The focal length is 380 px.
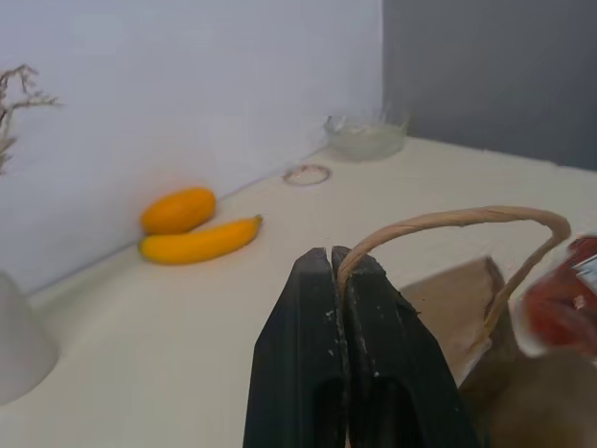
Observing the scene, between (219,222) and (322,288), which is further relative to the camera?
(219,222)

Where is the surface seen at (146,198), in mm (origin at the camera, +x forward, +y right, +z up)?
(561, -228, 39)

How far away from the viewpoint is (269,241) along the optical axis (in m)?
0.519

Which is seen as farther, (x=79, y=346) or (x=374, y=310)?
(x=79, y=346)

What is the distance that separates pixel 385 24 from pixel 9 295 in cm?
79.7

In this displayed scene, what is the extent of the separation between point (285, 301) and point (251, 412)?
21 millimetres

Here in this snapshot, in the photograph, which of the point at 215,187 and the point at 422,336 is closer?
the point at 422,336

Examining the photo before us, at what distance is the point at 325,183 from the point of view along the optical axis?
655 millimetres

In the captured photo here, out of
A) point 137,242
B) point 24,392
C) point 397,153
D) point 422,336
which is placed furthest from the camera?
point 397,153

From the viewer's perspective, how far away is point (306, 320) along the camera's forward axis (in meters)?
0.064

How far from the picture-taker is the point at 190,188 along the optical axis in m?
0.591

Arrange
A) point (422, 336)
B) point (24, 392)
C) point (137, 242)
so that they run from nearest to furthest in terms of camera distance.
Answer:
point (422, 336) < point (24, 392) < point (137, 242)

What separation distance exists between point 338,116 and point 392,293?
761 millimetres

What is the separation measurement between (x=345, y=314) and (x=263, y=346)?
17mm

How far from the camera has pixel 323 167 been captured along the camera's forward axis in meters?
0.715

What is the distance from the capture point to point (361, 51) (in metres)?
0.780

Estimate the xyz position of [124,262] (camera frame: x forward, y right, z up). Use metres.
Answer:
(0.526, -0.245, -0.054)

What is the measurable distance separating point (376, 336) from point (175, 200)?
0.532m

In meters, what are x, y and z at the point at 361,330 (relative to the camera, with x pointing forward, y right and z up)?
(0.063, 0.011, -0.018)

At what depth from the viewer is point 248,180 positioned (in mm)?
685

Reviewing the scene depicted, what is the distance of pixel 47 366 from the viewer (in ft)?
1.231

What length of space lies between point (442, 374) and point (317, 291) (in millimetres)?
25

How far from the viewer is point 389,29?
2.575 feet
